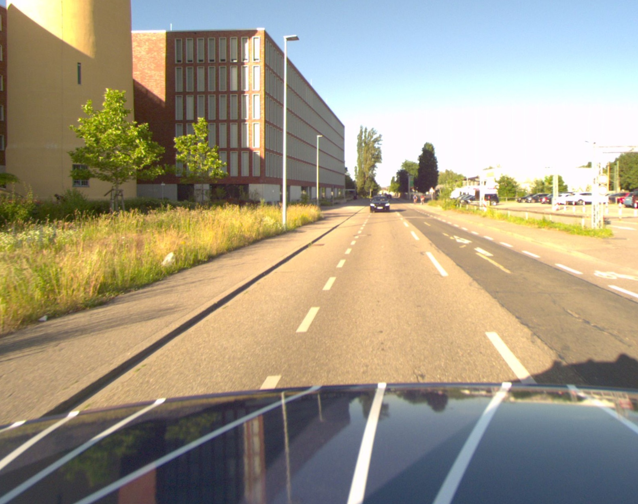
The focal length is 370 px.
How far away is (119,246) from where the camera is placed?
8.22 metres

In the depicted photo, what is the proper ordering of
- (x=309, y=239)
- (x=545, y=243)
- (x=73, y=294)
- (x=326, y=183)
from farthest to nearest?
(x=326, y=183)
(x=309, y=239)
(x=545, y=243)
(x=73, y=294)

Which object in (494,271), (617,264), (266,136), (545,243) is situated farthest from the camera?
(266,136)

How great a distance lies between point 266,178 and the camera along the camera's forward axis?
148 feet

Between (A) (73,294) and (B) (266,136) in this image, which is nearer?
(A) (73,294)

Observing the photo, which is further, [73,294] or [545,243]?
[545,243]

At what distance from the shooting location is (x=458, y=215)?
29430 millimetres

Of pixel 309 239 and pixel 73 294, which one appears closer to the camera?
pixel 73 294

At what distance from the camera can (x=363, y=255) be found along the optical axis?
1066 cm

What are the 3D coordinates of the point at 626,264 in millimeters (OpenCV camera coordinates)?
(7880, 401, 8368)

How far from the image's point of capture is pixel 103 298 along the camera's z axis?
680 cm

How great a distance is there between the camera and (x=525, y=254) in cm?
1014

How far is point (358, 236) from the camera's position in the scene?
15.6 metres

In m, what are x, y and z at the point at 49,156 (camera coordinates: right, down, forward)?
(-21.05, -7.93, 32.86)

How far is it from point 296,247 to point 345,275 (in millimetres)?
4761

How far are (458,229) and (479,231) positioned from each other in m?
1.08

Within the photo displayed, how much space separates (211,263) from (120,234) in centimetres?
372

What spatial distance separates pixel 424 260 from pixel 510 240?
698cm

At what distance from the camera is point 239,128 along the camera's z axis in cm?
4442

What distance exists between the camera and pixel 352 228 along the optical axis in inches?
780

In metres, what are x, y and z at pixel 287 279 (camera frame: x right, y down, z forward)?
(-0.58, 0.55, 8.17)

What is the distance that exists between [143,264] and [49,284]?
180 centimetres

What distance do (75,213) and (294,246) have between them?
32.0ft
